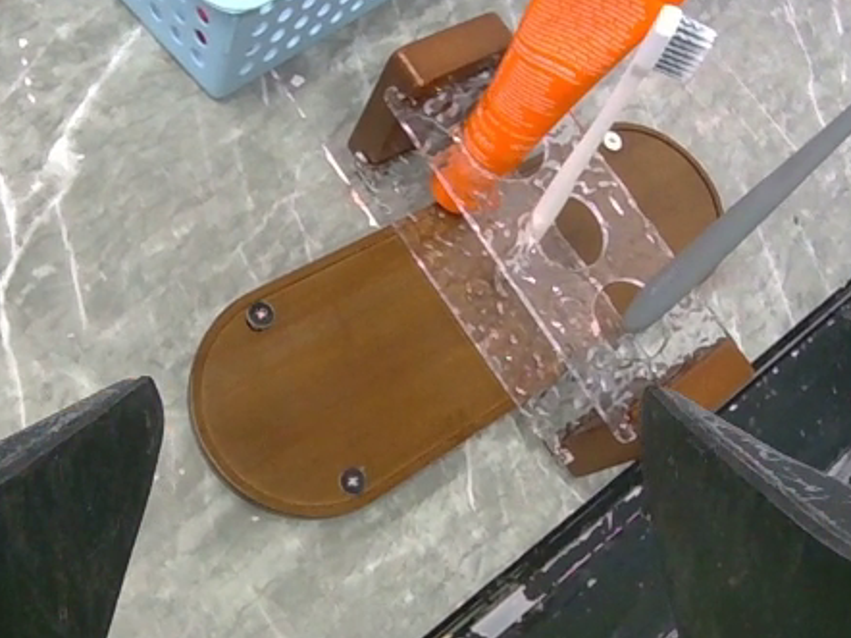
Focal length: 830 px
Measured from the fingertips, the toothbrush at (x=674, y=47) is 0.144 metres away.
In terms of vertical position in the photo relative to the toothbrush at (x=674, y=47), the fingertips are further down.
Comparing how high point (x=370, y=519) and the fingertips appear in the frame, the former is lower.
